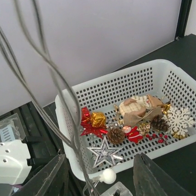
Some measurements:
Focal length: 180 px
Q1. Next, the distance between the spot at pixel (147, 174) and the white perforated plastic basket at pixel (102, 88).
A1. Looks like 0.455m.

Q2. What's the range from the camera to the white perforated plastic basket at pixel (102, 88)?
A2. The depth is 0.521m.

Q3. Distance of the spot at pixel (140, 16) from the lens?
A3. Its depth is about 0.677m.

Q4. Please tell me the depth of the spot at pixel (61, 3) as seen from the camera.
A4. 0.503m.

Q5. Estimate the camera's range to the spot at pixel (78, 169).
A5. About 0.334m from the camera.

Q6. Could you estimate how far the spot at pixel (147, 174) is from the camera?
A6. It's about 0.070m away.

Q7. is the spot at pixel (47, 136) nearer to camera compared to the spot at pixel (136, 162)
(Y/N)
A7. N

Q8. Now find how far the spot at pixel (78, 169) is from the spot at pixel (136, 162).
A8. About 0.270m, straight-line.

